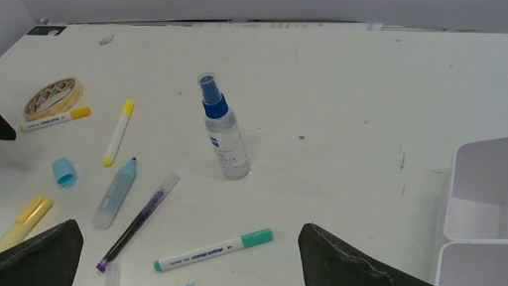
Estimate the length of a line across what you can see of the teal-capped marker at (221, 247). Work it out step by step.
Real span ≈ 12.3 cm
Opposite edges: (154, 267), (272, 233)
Apparent span = √((272 − 154)² + (267 − 233)²) = 123 px
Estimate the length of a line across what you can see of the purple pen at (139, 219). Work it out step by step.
Real span ≈ 14.2 cm
Opposite edges: (99, 270), (177, 173)
Apparent span = √((177 − 99)² + (270 − 173)²) = 124 px
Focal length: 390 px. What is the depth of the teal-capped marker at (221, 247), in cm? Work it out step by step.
Distance = focal length × real span ÷ apparent span = 390 × 12.3 ÷ 123 = 39.0 cm
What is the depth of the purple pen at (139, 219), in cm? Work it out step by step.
Distance = focal length × real span ÷ apparent span = 390 × 14.2 ÷ 124 = 44.7 cm
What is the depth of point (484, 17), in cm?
49.9
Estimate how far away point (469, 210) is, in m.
0.34
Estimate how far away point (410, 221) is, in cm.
35.4
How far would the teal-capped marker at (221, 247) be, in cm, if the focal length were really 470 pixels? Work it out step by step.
Distance = focal length × real span ÷ apparent span = 470 × 12.3 ÷ 123 = 47.0 cm
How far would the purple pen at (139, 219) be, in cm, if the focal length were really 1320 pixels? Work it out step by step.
Distance = focal length × real span ÷ apparent span = 1320 × 14.2 ÷ 124 = 151.2 cm
